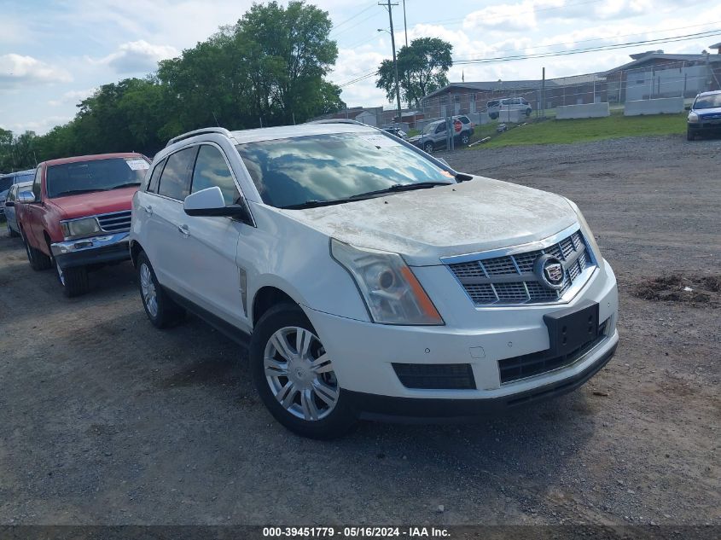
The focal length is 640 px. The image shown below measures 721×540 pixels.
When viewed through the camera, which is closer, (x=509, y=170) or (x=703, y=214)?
(x=703, y=214)

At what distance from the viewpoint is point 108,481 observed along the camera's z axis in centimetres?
376

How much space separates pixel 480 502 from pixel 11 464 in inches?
117

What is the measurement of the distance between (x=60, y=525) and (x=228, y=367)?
218 centimetres

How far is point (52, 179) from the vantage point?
9977mm

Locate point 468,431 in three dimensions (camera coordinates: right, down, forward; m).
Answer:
(0.66, 0.99, 3.93)

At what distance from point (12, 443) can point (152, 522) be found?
173cm

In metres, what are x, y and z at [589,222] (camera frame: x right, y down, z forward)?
(3.72, -0.78, 10.46)

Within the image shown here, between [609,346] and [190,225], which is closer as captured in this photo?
[609,346]

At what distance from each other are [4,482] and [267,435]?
1.58m

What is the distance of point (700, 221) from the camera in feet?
30.9

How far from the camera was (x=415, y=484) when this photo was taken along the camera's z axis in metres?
3.41

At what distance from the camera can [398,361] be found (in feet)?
10.9

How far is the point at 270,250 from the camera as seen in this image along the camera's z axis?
407 centimetres

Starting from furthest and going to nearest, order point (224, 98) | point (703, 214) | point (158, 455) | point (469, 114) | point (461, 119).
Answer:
point (224, 98)
point (469, 114)
point (461, 119)
point (703, 214)
point (158, 455)

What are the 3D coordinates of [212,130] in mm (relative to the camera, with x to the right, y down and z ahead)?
(-1248, -1183, 5434)

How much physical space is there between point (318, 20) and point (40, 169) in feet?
186

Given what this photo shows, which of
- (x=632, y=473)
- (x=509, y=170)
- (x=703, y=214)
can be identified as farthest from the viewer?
(x=509, y=170)

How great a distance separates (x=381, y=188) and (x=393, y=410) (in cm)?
186

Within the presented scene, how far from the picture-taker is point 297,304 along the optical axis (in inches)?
150

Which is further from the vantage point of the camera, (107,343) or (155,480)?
(107,343)

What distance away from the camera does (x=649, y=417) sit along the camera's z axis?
388cm

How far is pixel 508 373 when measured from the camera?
131 inches
